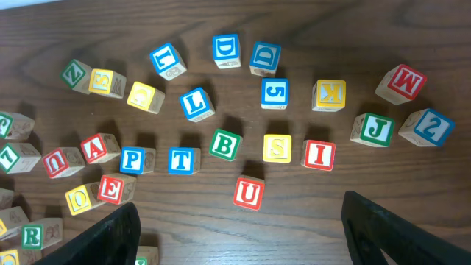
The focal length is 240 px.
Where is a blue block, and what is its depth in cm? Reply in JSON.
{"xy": [133, 154], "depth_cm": 28.6}
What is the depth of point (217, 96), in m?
0.308
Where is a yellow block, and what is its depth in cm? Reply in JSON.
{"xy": [277, 142], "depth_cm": 26.3}
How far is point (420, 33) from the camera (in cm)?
28.0
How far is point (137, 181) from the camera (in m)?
0.315
